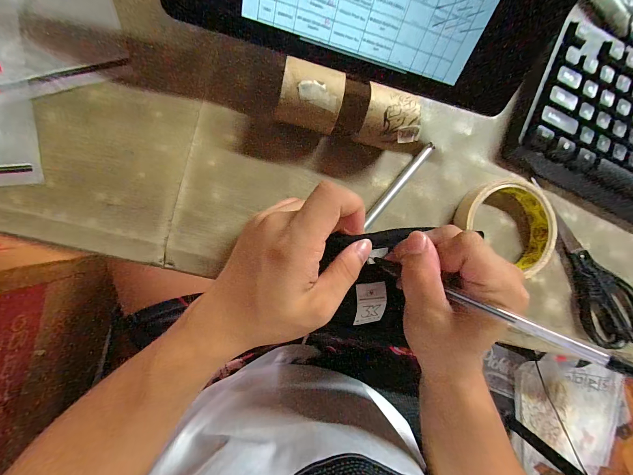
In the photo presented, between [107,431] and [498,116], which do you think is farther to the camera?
[498,116]

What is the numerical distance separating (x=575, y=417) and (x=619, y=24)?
5.545ft

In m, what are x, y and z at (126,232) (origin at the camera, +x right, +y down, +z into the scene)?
(-0.141, -0.004, 0.207)

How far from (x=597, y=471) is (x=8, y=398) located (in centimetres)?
224.9

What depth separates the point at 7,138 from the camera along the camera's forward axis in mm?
195

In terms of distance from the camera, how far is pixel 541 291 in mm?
273

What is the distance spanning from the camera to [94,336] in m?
0.674

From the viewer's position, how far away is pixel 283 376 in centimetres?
33.9

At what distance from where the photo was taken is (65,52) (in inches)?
7.81

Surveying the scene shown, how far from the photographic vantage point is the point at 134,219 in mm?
208

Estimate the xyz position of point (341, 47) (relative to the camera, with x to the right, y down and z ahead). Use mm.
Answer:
(17, -129, 189)

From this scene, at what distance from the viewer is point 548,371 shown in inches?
46.87

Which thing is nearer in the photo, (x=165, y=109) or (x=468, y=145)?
(x=165, y=109)

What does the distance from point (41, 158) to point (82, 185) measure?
0.109 ft

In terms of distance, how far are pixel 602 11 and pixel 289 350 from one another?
507mm

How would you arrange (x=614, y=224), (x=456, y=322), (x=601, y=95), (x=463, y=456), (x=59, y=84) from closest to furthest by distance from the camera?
(x=456, y=322) → (x=59, y=84) → (x=463, y=456) → (x=601, y=95) → (x=614, y=224)

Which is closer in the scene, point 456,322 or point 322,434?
point 456,322

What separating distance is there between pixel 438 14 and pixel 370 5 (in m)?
0.045

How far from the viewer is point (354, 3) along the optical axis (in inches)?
6.81

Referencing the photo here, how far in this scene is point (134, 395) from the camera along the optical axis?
0.174m

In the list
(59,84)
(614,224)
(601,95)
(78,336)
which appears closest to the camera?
(59,84)

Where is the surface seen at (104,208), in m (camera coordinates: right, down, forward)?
(-0.154, -0.021, 0.203)
